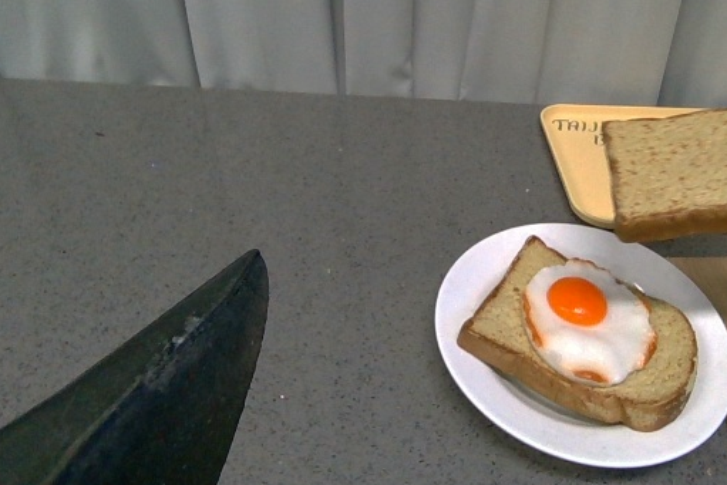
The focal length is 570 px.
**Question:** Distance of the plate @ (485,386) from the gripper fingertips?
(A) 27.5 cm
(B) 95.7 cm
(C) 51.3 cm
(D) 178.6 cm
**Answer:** A

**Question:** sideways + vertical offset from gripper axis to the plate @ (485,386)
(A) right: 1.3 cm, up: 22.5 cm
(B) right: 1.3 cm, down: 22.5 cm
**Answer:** B

